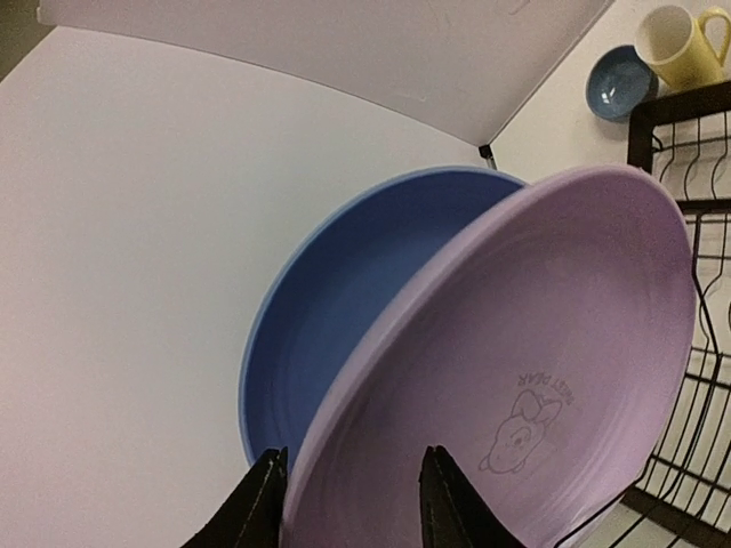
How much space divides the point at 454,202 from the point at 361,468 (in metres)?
0.108

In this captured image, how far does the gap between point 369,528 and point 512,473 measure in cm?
6.9

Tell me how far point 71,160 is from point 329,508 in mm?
526

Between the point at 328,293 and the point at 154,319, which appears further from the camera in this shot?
the point at 154,319

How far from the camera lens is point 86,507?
24.5 cm

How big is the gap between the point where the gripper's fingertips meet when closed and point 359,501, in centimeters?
2.1

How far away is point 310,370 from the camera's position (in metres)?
0.155

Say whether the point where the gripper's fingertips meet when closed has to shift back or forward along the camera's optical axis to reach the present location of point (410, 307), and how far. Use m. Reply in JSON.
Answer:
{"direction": "back", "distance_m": 0.024}

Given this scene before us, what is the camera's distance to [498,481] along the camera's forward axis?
0.448 ft

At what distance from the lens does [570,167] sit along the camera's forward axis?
1.671 ft

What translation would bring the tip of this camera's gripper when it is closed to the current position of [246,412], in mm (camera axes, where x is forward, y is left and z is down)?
(40, 40, 1)

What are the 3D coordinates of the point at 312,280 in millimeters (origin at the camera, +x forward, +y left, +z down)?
(144, 16, 5)

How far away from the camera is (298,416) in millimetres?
154

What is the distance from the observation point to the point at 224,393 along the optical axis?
356 mm

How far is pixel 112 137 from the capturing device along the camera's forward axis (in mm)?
449

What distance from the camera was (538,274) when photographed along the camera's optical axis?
0.373 ft

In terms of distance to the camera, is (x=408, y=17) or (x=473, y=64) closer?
(x=408, y=17)

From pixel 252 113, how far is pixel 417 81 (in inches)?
12.18

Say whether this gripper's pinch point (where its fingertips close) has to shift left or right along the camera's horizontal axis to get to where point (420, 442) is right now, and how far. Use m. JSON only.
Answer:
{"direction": "right", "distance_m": 0.021}

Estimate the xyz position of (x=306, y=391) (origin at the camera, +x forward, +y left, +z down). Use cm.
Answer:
(15.5, 2.0, 5.2)

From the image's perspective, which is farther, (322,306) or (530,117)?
(530,117)

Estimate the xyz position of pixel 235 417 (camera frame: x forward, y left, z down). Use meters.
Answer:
(0.349, 0.116, 0.147)

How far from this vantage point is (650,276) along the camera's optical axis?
13.0 cm

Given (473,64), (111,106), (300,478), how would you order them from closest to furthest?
1. (300,478)
2. (111,106)
3. (473,64)

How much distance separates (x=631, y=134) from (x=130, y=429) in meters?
0.600

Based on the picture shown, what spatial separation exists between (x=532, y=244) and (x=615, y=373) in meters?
0.098

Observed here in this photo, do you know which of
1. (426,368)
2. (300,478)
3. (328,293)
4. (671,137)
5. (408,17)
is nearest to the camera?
(300,478)
